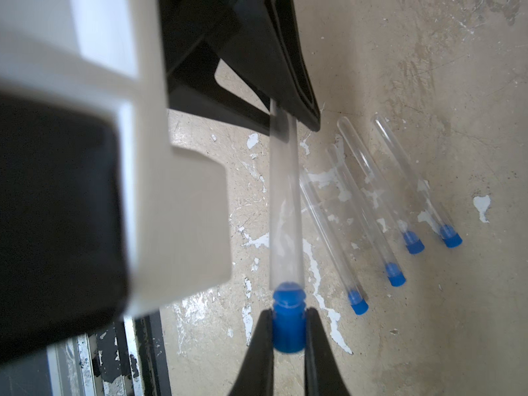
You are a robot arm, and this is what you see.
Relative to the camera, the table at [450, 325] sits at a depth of 252mm.
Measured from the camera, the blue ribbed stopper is 85mm away.
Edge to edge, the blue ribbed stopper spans 13mm.
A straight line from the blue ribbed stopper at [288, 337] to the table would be 265mm long.
